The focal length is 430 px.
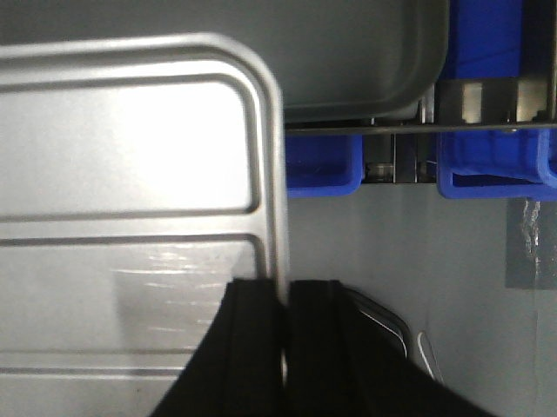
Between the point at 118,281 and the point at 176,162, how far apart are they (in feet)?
0.149

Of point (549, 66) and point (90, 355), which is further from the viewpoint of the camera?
point (549, 66)

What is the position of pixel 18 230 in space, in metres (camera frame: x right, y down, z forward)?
(-0.085, 0.012, 0.142)

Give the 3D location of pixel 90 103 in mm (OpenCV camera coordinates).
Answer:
(-56, -27, 130)

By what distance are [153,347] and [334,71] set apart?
180 millimetres

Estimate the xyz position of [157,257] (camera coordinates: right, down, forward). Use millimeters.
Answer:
(-39, 20, 139)

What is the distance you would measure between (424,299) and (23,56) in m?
0.990

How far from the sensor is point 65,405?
15.5 cm

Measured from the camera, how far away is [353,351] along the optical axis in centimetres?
8.1

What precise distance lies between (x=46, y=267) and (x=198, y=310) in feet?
0.173

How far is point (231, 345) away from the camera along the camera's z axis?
3.41 inches

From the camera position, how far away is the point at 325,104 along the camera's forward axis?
0.256m

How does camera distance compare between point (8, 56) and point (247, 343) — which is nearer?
point (247, 343)

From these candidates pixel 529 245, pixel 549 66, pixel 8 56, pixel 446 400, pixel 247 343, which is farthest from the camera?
pixel 529 245

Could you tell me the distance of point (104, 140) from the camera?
0.132m

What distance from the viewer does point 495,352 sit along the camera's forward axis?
100.5cm

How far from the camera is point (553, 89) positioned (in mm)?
225

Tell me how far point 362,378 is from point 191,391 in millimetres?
29

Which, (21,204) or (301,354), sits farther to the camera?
(21,204)

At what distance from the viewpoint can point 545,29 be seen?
0.772 feet

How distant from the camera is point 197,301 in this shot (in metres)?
0.140

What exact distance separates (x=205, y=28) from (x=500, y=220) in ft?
3.074

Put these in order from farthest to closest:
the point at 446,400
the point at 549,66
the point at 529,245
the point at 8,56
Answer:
the point at 529,245, the point at 549,66, the point at 8,56, the point at 446,400
